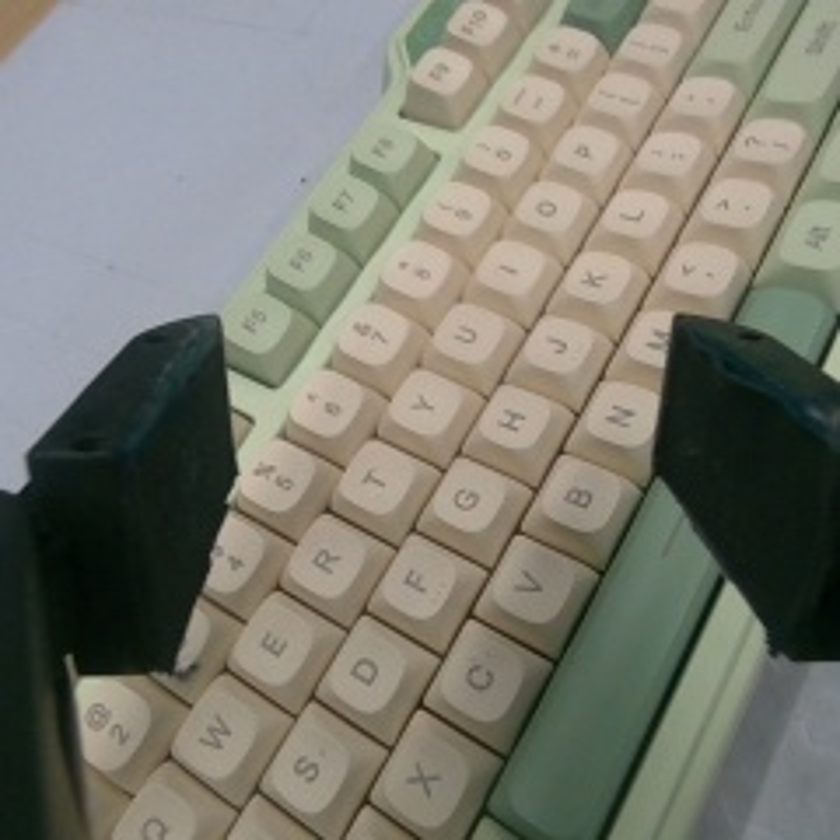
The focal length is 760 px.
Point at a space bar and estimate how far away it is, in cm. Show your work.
Pixel: (579, 747)
Edges: (569, 649), (662, 696)
Apparent size = sqrt((662 - 569)^2 + (696 - 649)^2) = 104 px
Real size: about 1.7 cm
Depth = focal length * real size / apparent size = 760 * 1.7 / 104 = 12.4 cm
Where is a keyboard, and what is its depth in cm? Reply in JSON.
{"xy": [463, 670], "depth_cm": 13.5}
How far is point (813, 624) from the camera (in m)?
0.080
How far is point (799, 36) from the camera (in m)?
0.181
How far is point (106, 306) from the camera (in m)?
0.251
